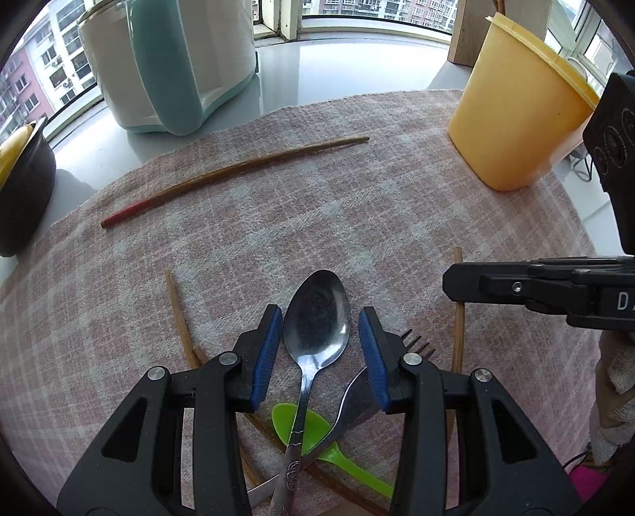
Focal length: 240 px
Operator: Need depth of point column 206, row 326 from the camera. Give it in millimeters.
Robot: around 120 mm
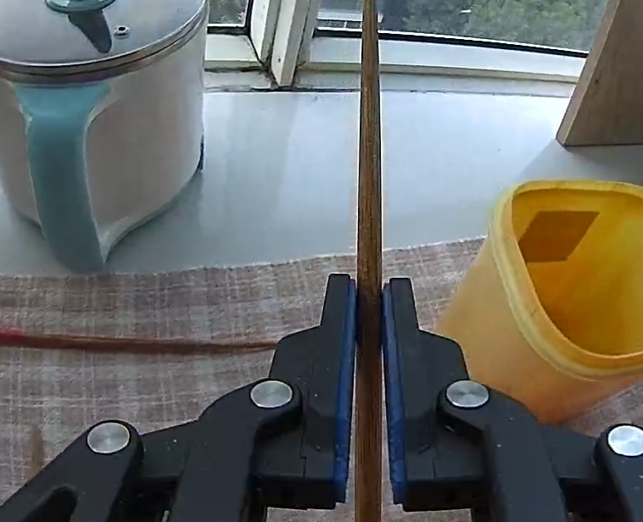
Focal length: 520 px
Operator: Need depth of point column 96, row 250 from the camera. Give it in millimeters.
Robot: around 289 mm
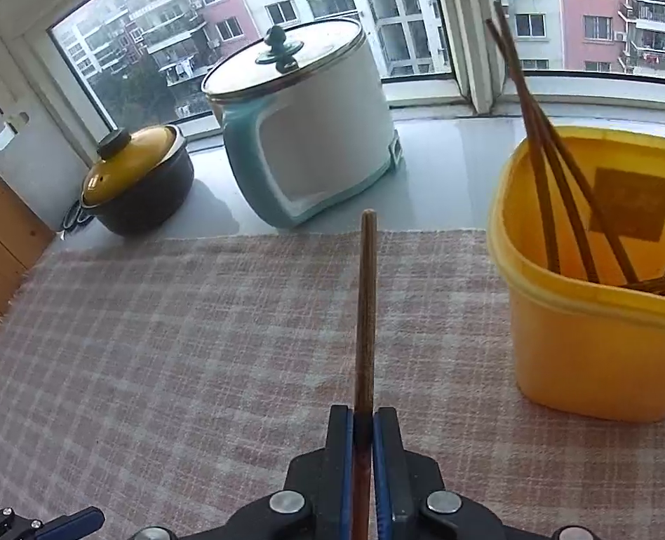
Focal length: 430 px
Operator: Need depth of point column 26, row 123 from the camera. Give it in millimeters.
Robot: around 589 mm
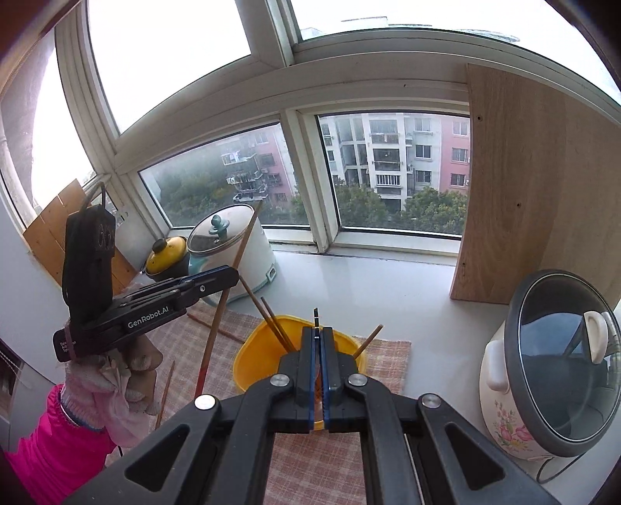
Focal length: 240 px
Operator: Need depth of point column 378, row 269 from the camera. Give it in millimeters.
Robot: around 506 mm
